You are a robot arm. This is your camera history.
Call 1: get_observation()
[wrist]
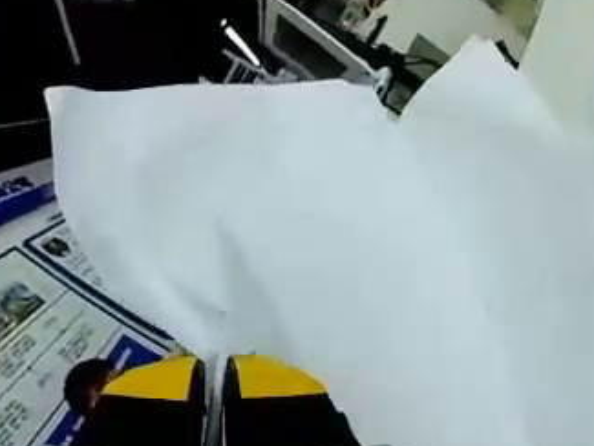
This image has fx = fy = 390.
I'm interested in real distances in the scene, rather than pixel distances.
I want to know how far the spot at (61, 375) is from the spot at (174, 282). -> 1.546 m
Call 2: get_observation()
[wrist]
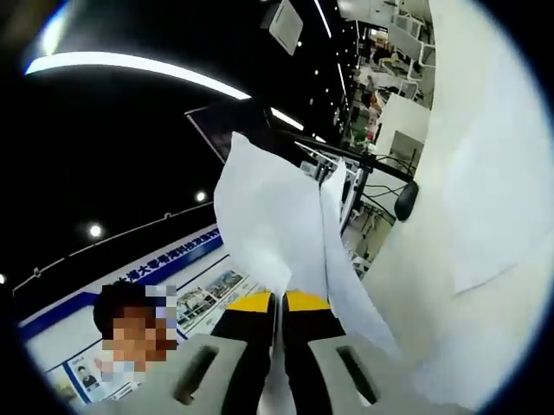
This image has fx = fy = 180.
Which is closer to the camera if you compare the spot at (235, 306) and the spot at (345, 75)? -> the spot at (235, 306)
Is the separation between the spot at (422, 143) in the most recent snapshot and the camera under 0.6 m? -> no
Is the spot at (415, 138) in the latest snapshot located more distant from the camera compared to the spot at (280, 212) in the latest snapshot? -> yes
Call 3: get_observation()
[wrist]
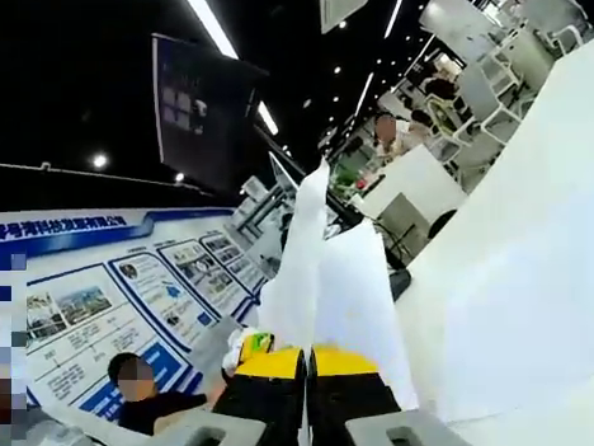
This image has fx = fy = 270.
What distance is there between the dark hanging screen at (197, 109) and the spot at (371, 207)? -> 1.470 m
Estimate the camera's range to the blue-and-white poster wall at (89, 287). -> 1.415 m
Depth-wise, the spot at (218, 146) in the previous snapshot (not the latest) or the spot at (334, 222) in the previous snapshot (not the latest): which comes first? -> the spot at (334, 222) in the previous snapshot (not the latest)
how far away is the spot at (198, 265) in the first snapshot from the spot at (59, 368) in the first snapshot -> 1.579 m
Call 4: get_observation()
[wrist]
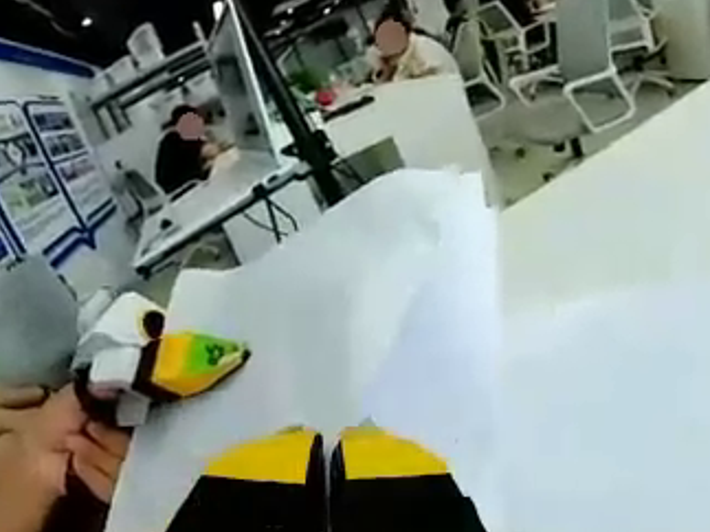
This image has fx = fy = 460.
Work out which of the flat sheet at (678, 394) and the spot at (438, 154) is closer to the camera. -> the flat sheet at (678, 394)
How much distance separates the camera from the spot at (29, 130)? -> 2.626 m
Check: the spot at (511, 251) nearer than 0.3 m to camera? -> no
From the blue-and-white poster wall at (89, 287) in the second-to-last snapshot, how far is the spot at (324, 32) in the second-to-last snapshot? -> 3.634 m
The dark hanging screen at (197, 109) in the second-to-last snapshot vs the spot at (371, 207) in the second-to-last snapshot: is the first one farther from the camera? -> no
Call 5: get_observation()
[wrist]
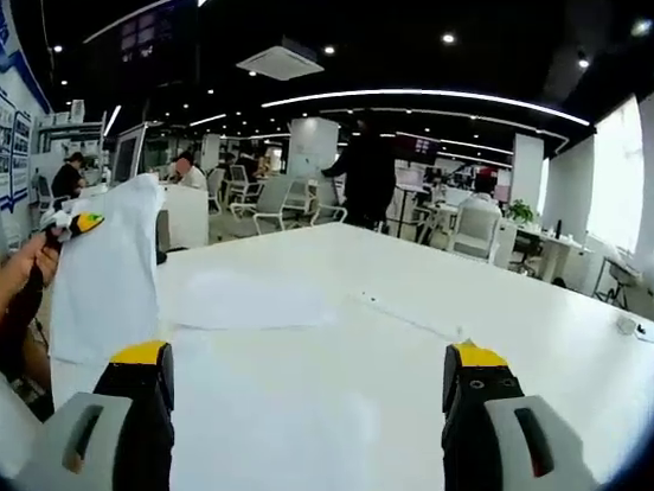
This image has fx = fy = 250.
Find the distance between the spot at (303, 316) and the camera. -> 0.437 m
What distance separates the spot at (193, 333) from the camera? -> 0.332 m
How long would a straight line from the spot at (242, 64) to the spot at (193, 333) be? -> 3.693 m
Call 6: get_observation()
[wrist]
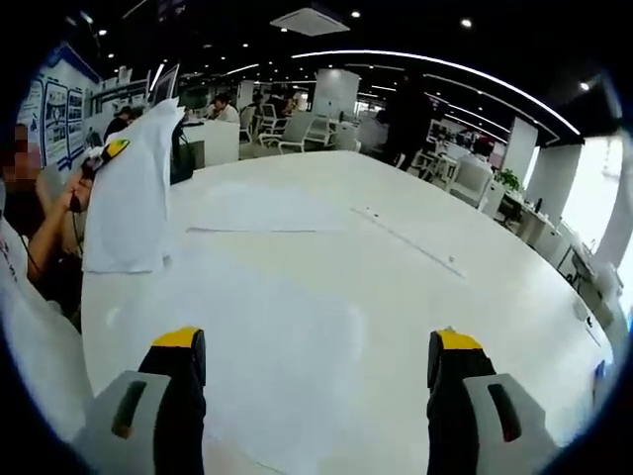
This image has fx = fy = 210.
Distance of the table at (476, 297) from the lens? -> 0.284 m
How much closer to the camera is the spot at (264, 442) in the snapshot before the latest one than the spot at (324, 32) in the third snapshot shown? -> 2.566 m
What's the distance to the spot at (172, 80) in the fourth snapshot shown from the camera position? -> 4.043 m
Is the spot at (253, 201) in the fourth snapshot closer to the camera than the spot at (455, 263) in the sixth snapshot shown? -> no
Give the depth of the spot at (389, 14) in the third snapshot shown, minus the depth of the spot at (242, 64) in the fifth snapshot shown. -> 0.856 m
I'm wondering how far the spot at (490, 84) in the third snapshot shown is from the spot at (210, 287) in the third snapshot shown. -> 3.253 m
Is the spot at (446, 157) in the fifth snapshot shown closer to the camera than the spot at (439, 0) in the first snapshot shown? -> no
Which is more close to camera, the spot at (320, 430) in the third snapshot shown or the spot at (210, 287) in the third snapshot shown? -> the spot at (320, 430) in the third snapshot shown
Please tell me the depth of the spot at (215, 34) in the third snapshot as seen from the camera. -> 1.726 m
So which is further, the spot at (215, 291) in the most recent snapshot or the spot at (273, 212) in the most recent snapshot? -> the spot at (273, 212) in the most recent snapshot
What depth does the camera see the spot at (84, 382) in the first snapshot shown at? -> 1.015 m
